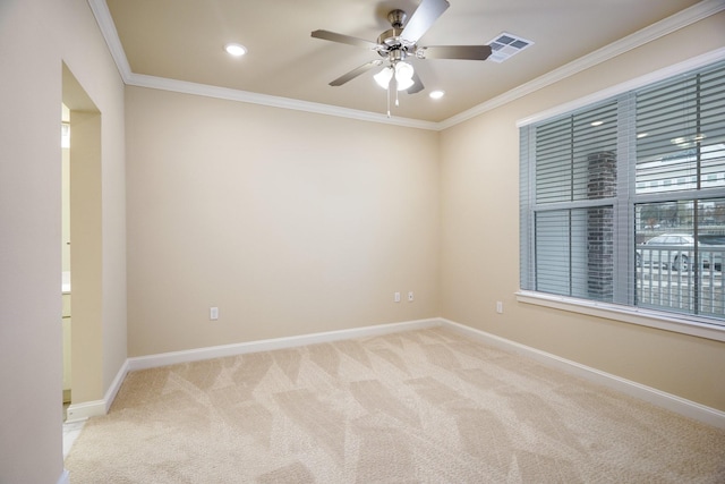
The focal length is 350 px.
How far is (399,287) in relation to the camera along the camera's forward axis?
4652mm

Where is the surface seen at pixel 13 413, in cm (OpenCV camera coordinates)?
(-129, 63, 130)

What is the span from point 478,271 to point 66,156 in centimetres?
430

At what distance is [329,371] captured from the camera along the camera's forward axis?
3311mm

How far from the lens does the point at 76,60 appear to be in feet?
6.57

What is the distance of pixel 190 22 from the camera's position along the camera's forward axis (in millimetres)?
2498

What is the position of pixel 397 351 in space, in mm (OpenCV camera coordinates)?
(377, 1199, 3836)

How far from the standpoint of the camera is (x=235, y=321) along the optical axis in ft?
12.4

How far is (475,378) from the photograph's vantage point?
10.3 feet

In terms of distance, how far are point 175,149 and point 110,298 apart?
61.4 inches

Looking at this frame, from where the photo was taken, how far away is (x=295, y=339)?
402 cm

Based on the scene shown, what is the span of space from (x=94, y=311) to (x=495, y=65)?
12.4 feet

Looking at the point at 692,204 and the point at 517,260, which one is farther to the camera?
the point at 517,260

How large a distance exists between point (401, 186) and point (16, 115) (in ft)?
12.5

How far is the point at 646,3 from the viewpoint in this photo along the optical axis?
2.32 meters

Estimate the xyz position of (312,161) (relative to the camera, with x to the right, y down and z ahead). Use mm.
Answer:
(-589, -939, 4105)

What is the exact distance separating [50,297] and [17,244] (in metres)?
0.41

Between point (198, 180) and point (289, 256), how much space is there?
48.3 inches

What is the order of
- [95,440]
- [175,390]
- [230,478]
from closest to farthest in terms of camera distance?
[230,478] < [95,440] < [175,390]

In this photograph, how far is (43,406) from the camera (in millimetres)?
1543

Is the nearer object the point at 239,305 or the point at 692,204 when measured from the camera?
the point at 692,204

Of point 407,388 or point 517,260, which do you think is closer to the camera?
point 407,388

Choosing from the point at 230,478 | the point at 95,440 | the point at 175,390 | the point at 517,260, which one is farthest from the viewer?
the point at 517,260
